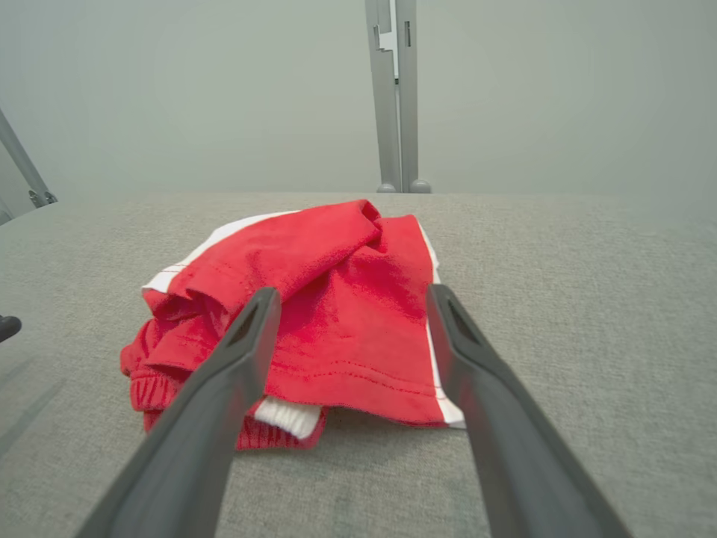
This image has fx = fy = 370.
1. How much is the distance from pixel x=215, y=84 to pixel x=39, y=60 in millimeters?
438
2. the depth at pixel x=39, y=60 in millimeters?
737
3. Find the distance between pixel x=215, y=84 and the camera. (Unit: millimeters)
683
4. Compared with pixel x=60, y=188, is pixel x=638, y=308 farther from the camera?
No
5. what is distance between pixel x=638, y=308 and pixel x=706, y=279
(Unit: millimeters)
61
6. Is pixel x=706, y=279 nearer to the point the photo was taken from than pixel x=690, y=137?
Yes
